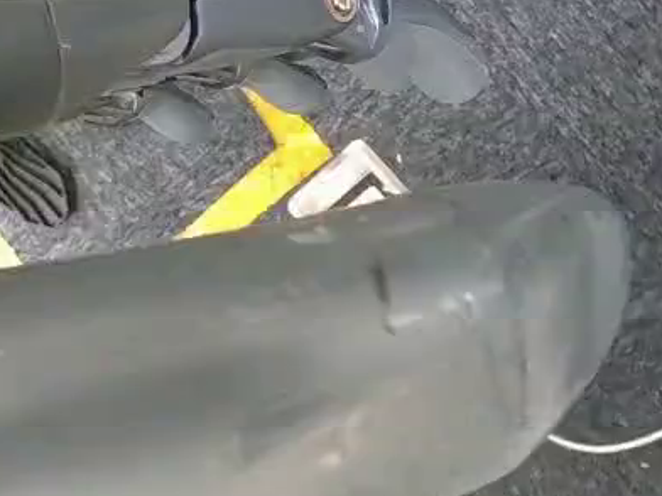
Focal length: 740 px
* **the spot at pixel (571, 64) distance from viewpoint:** 71.2 centimeters.
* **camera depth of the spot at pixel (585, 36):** 69.9 centimeters.
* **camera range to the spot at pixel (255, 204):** 86.7 centimeters.
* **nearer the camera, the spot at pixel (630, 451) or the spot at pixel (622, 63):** The spot at pixel (622, 63).
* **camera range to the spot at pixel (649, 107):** 70.7 centimeters.
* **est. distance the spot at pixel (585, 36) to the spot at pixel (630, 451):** 46.5 centimeters.
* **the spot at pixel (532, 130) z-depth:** 74.5 centimeters.
